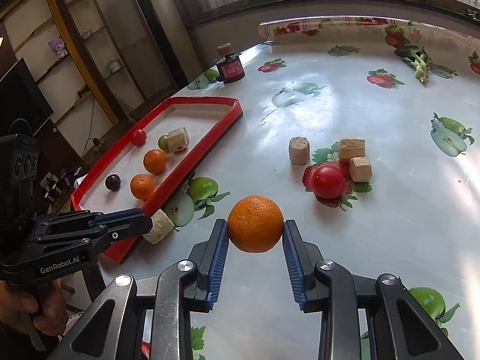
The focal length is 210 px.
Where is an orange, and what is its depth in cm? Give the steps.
Position in the image: (255, 220)
Opposite edges: (255, 195), (255, 252)
Size in pixels = 252 - 195 = 57 px
Physical size ≈ 3.3 cm
Distance from the camera = focal length * physical size / size in pixels = 210 * 3.3 / 57 = 12.2 cm
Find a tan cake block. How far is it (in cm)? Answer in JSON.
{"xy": [360, 166], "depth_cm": 18.7}
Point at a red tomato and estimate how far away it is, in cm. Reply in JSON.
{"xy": [327, 180], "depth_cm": 18.7}
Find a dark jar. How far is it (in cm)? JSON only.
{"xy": [230, 68], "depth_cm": 44.6}
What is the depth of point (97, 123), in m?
1.670
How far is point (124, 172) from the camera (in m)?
0.325
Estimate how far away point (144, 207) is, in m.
0.219
